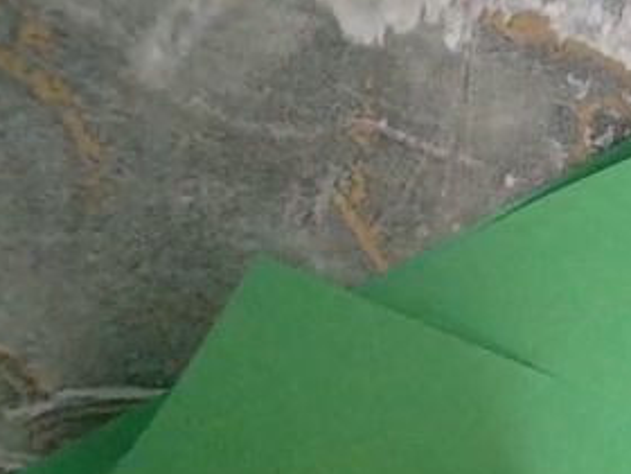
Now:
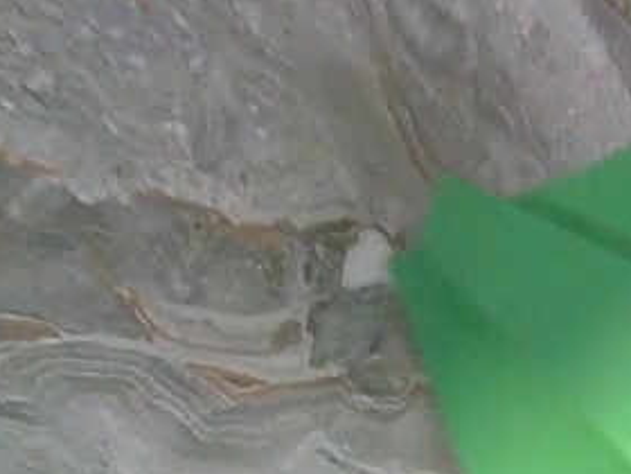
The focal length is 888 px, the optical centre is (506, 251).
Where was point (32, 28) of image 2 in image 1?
out of view
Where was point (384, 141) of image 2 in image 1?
out of view
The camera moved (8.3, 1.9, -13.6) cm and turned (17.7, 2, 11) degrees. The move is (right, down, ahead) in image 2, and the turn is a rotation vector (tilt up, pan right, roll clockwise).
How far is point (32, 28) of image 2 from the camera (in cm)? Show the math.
In image 1: out of view, so can't triangulate
Depth ≈ 19.9 cm
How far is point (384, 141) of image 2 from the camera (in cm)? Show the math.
In image 1: out of view, so can't triangulate
Depth ≈ 26.1 cm
